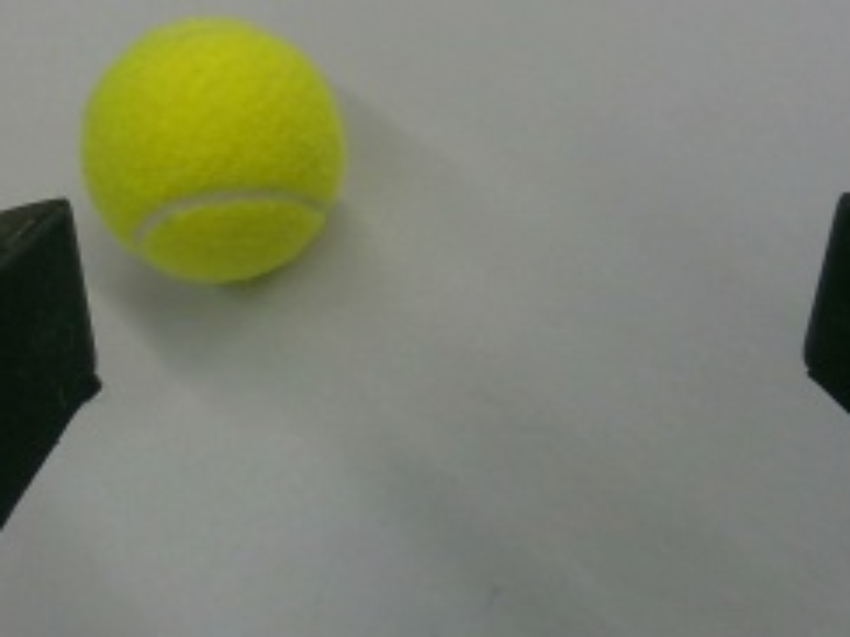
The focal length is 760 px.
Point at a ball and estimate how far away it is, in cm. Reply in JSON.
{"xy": [215, 145], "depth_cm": 16.8}
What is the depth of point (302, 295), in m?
0.211
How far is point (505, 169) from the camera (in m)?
0.234
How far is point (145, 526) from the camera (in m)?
0.178
